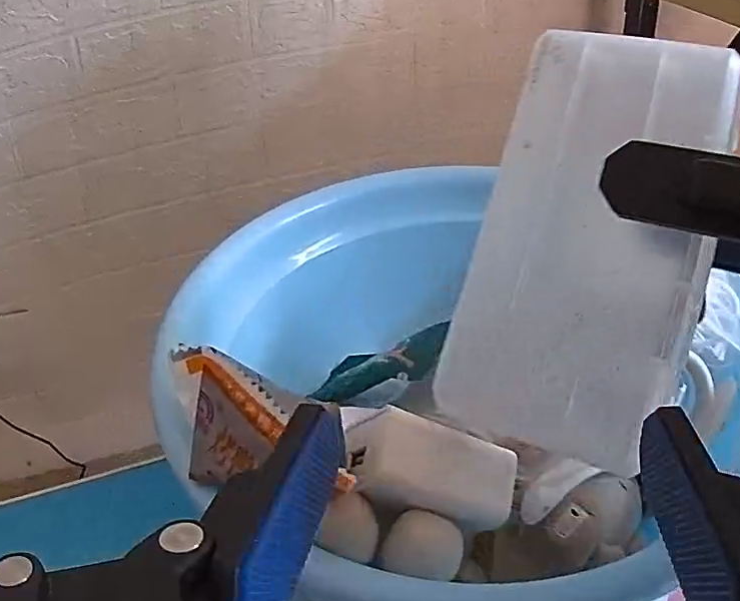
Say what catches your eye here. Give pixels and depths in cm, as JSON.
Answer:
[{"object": "light blue basin", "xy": [322, 247], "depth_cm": 31.1}, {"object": "translucent plastic box", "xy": [588, 247], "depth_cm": 13.6}, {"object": "orange packet", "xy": [228, 431], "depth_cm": 16.4}, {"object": "white block", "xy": [440, 474], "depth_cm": 16.7}]

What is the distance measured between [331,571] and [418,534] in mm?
28

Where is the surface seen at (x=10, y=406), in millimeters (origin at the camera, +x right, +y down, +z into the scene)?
(-542, 162, 795)

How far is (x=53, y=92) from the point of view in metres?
0.59

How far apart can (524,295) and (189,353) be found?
0.10 meters

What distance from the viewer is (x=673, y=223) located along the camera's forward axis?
120mm

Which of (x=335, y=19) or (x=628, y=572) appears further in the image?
(x=335, y=19)

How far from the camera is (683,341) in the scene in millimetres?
126

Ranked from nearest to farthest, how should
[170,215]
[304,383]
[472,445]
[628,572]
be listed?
[628,572] < [472,445] < [304,383] < [170,215]

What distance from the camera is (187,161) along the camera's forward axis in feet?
2.29

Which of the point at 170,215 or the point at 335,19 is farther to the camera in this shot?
the point at 170,215

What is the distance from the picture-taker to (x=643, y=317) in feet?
0.42

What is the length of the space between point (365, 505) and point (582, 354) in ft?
0.24

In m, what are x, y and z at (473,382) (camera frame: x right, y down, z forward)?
(0.024, 0.020, 0.145)

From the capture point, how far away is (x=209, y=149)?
69.7cm

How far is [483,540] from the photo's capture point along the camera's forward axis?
0.18m

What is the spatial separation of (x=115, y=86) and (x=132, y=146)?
0.244 feet

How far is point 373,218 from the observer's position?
0.32 m
